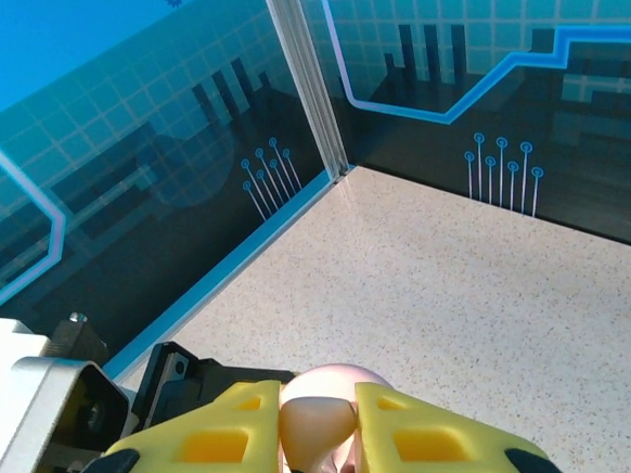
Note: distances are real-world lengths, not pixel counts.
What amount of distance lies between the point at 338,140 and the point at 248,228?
0.885ft

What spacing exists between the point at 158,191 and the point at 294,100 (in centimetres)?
32.3

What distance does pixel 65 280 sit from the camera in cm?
65.7

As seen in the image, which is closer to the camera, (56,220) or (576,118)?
(576,118)

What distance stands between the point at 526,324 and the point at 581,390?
0.329 feet

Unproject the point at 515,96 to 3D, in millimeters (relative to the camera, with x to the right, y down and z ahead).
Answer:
(272, -191, 579)

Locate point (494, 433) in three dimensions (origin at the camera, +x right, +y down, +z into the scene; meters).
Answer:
(0.029, 0.031, 0.067)

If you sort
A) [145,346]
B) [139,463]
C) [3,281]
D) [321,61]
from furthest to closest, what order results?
[321,61] → [145,346] → [3,281] → [139,463]

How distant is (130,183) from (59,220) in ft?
0.387

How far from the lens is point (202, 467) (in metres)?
0.058

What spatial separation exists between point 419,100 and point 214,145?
1.185 ft

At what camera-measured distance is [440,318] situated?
60.1 cm

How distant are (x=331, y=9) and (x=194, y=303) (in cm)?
56.6

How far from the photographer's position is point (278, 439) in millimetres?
69

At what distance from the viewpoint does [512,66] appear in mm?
555

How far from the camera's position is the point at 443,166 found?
75.6cm

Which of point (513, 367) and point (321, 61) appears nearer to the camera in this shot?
point (513, 367)

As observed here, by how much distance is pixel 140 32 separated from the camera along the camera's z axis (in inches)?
24.33

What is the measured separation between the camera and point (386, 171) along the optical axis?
2.882ft

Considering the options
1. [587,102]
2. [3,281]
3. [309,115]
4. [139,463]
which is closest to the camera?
[139,463]

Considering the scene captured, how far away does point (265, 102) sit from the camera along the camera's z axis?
804 mm

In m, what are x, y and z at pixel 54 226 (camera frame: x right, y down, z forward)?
(-0.386, -0.015, 0.622)
